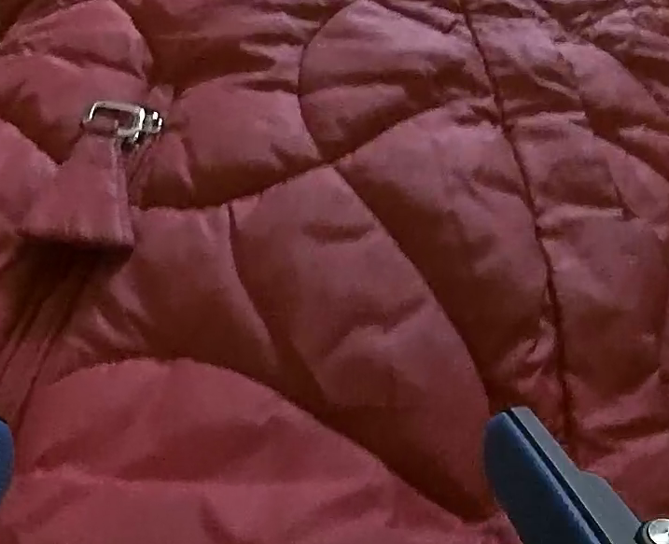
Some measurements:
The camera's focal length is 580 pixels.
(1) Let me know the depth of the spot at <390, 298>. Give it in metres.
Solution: 0.20
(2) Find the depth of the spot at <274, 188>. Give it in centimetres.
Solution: 22
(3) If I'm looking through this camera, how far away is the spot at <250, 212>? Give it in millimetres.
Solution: 213
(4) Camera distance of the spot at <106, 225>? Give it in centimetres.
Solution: 20
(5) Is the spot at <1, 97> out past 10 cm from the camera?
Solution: Yes.
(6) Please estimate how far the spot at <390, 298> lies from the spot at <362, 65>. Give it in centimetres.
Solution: 11
